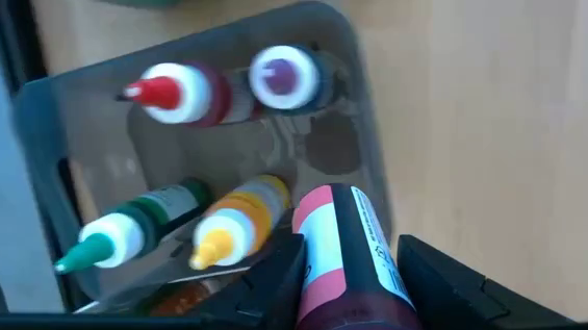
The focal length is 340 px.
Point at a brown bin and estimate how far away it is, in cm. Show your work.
Position in the image: (353, 156)
Endpoints: (34, 179), (370, 114)
Span in the image = √((370 − 34)² + (179 − 114)²) = 342 px
Physical span ≈ 27.3 cm
Depth = focal length × physical span / span in the image = 340 × 27.3 / 342 = 27.1 cm
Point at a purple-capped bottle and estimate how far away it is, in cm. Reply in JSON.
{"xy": [282, 78], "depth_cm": 14.5}
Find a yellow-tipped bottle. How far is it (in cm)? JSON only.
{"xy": [238, 221], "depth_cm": 16.7}
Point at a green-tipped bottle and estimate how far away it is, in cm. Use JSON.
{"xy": [124, 229], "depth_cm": 17.9}
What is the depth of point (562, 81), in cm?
22.4
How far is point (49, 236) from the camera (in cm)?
27.6
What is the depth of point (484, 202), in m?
0.250
